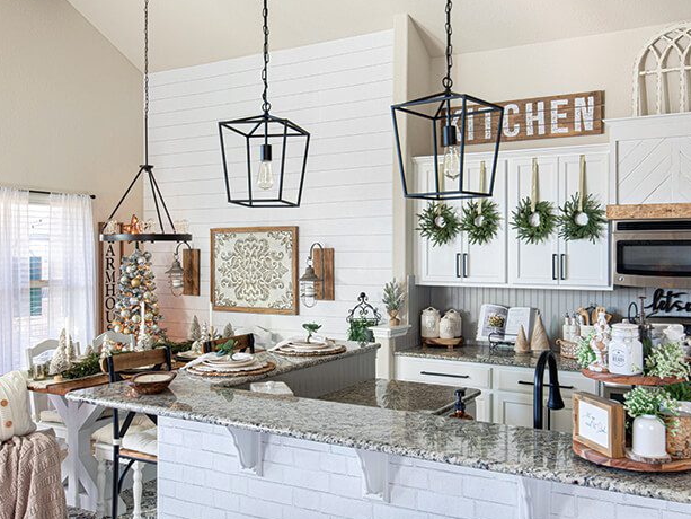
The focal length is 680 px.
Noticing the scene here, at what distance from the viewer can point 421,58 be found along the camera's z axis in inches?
212

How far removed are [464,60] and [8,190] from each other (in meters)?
3.83

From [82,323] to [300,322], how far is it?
2006 millimetres

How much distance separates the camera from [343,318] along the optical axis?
5667 mm

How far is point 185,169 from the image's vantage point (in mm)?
6578

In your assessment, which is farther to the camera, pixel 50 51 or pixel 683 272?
pixel 50 51

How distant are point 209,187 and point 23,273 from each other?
5.85ft

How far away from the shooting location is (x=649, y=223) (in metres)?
4.30

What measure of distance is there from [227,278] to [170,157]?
53.8 inches

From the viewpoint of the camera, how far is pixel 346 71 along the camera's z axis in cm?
561

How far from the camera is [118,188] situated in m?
6.55

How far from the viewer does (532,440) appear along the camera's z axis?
1.98 m

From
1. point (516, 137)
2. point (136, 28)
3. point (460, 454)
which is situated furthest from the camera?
point (136, 28)

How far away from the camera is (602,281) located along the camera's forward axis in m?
4.59

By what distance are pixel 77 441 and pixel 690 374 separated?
375 centimetres

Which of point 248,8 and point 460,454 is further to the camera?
point 248,8

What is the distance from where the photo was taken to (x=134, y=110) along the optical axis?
263 inches

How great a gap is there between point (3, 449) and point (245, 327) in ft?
9.01

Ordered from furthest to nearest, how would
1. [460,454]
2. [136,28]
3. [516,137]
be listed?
[136,28] → [516,137] → [460,454]

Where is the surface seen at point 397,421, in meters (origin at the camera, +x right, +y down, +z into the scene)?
(0.16, 0.51, 2.16)

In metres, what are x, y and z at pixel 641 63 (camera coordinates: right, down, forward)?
(2.03, -1.34, 4.66)

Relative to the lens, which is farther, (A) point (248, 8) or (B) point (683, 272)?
(A) point (248, 8)

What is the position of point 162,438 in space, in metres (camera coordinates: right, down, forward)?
(-0.74, 0.72, 2.76)
